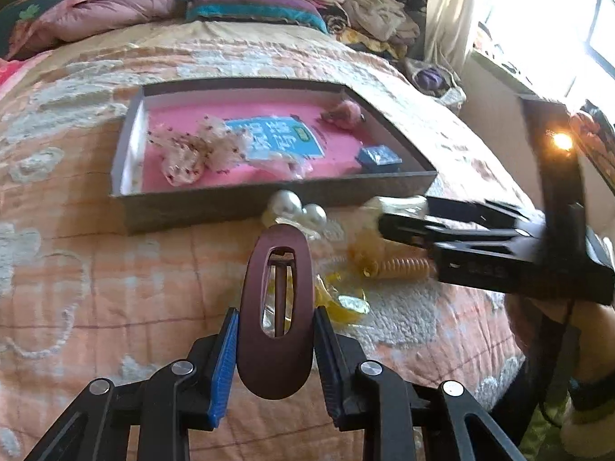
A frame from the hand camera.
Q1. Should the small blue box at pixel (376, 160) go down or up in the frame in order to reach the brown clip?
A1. down

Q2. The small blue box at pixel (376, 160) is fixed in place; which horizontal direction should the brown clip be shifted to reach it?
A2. right

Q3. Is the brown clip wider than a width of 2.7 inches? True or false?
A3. False.

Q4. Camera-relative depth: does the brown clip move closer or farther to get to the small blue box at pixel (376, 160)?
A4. farther

